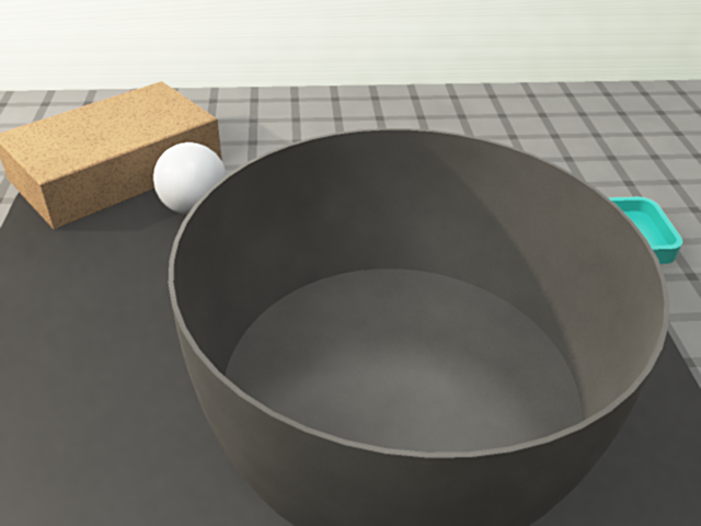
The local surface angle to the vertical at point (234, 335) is 18 degrees.
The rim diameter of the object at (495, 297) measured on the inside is 0.174 m.
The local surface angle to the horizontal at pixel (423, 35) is 90 degrees.
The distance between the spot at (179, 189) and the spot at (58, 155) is 0.074 m.
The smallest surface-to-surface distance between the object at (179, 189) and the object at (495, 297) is 0.068 m.
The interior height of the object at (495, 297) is 0.076 m.
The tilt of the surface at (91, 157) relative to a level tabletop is 1 degree.
